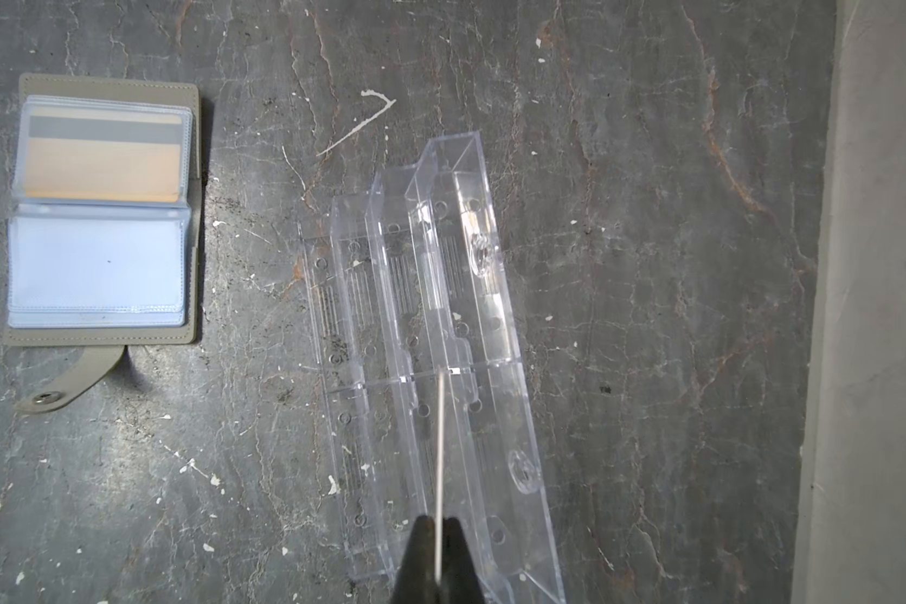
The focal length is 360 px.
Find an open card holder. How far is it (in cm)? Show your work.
Pixel: (109, 337)
Edges: (98, 380), (112, 79)
Size in the image = sqrt((112 - 98)^2 + (380 - 79)^2) = 301 px
True size ≈ 17.8 cm
Depth = focal length * true size / size in the image = 360 * 17.8 / 301 = 21.3 cm
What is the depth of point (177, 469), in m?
0.222
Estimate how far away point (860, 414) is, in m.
0.280
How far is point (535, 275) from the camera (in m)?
0.266
